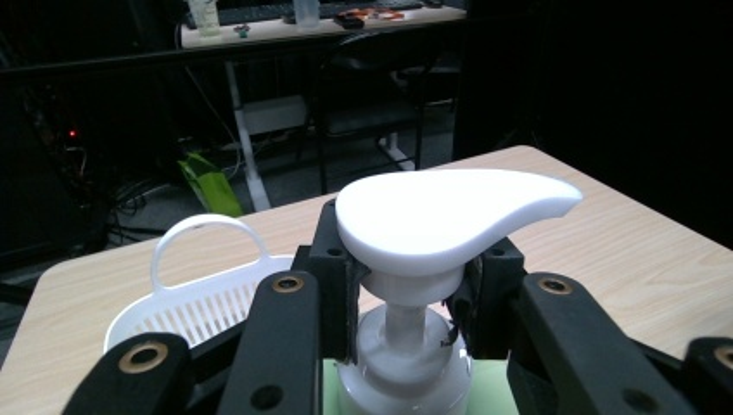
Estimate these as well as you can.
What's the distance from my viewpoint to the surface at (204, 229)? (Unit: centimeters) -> 54
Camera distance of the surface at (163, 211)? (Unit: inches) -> 66
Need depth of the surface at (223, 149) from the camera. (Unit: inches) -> 82
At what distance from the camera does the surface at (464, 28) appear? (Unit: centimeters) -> 120
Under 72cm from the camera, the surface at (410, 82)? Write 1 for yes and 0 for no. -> 0
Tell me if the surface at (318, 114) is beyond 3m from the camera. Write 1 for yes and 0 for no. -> 0
